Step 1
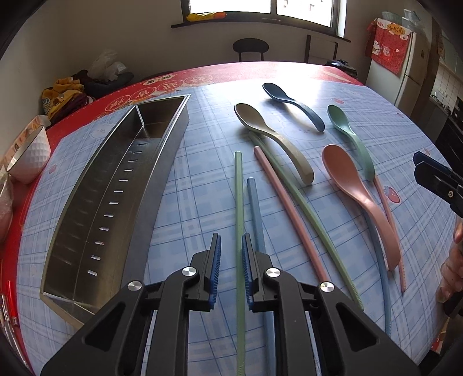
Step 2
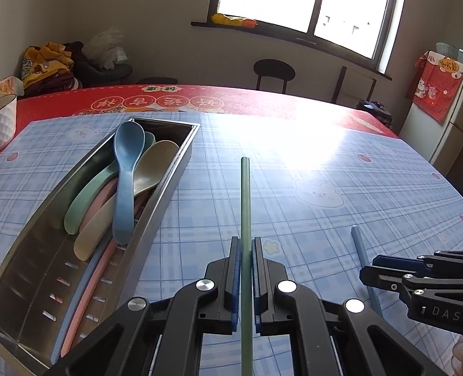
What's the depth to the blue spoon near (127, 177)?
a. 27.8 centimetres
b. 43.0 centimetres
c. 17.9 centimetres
c. 17.9 centimetres
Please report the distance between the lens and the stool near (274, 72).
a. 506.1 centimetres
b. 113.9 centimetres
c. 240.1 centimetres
b. 113.9 centimetres
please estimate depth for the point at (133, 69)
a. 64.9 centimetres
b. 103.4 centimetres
b. 103.4 centimetres
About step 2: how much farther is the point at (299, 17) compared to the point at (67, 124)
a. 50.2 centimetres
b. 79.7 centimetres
b. 79.7 centimetres
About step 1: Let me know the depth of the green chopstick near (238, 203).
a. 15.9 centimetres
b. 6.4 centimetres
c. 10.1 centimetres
a. 15.9 centimetres
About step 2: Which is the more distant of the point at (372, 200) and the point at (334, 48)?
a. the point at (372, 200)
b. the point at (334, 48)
b. the point at (334, 48)
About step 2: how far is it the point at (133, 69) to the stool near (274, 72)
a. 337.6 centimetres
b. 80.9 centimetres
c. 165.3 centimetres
b. 80.9 centimetres
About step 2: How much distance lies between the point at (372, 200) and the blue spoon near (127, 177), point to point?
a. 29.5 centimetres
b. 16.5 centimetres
a. 29.5 centimetres
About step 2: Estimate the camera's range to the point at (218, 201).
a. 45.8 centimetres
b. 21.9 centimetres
b. 21.9 centimetres
